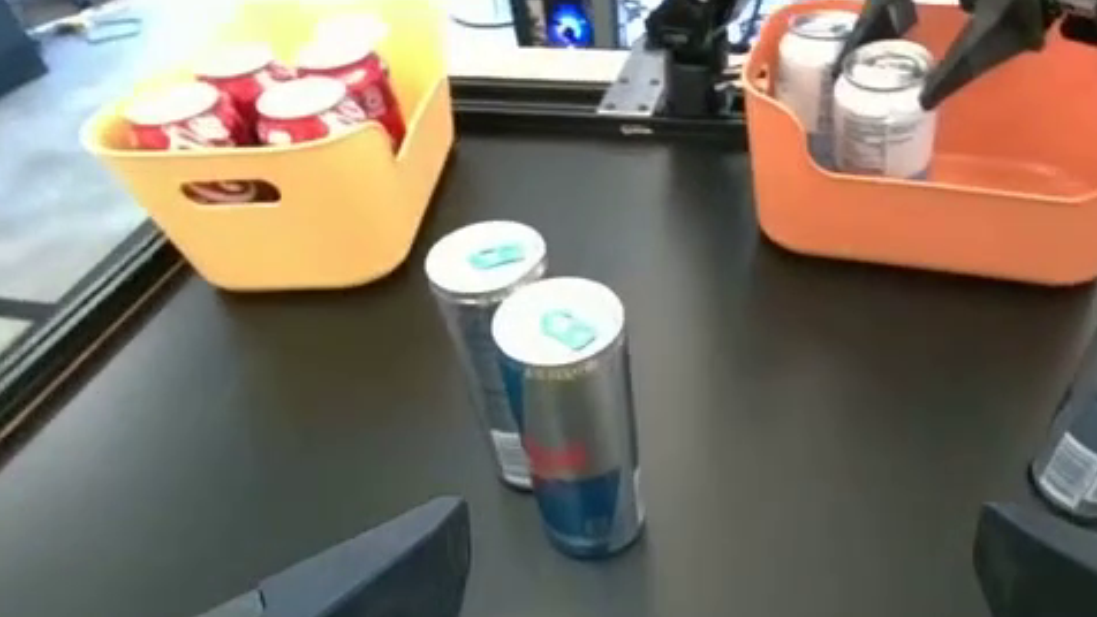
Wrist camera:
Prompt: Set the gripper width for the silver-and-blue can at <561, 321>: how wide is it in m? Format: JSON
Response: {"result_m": 0.047}

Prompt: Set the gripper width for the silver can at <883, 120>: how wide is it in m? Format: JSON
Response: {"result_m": 0.061}

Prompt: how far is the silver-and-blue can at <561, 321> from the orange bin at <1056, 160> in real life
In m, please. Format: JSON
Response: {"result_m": 0.486}

